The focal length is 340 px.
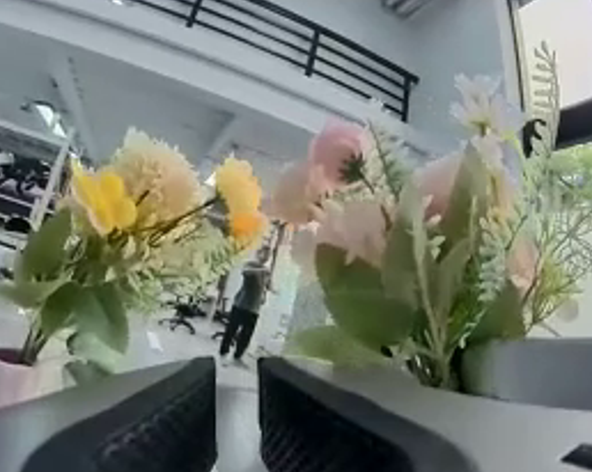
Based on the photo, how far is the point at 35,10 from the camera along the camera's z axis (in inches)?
75.53

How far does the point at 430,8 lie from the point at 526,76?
5.377 feet

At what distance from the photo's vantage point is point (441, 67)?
11.141 ft

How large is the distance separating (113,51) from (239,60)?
1.052 meters

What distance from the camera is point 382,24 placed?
3.744 meters

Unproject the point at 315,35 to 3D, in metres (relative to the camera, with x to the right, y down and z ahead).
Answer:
(0.249, -2.009, 3.165)

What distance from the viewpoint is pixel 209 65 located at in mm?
2599

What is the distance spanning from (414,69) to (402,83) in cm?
30.5

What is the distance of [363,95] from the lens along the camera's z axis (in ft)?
11.408

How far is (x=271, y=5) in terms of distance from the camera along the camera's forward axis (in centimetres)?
295.8

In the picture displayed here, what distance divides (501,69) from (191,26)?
2827 mm

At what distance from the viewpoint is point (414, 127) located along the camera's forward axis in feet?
11.637

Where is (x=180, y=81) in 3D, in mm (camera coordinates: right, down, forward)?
(-916, -1253, 2510)

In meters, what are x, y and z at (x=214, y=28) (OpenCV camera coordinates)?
(-0.694, -1.878, 2.727)

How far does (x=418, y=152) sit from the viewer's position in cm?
344.4

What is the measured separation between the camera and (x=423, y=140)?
11.256ft
